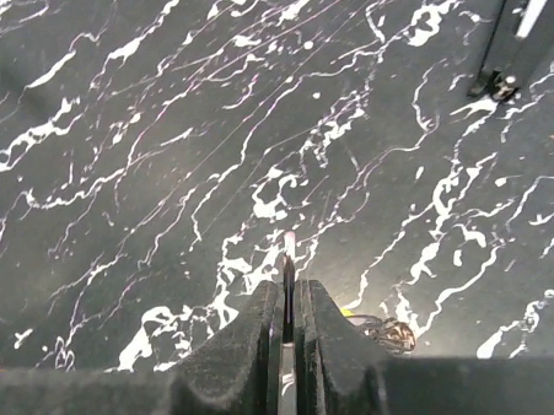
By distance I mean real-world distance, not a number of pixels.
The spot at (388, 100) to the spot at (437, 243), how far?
12 centimetres
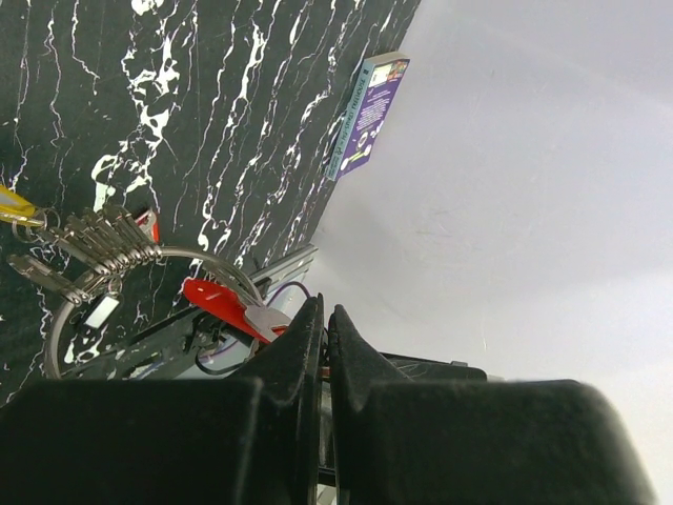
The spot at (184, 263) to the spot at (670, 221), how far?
73 centimetres
